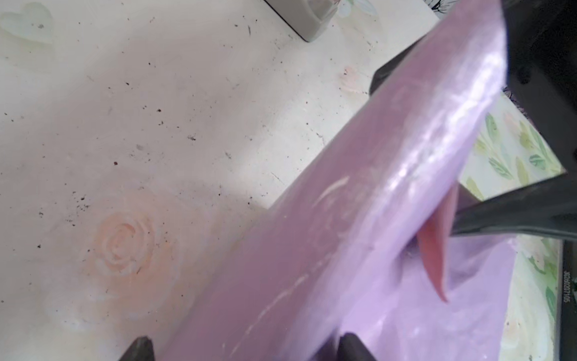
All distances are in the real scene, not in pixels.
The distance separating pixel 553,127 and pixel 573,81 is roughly 1.9 centimetres.
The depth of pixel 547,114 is 16.0 centimetres.
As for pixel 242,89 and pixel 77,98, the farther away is pixel 242,89.
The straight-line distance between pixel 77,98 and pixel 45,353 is 14.4 centimetres.
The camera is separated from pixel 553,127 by 16.0 centimetres.
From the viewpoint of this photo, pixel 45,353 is 16.1 centimetres away.
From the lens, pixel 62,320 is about 16.9 centimetres away.
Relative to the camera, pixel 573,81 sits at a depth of 14.9 centimetres.
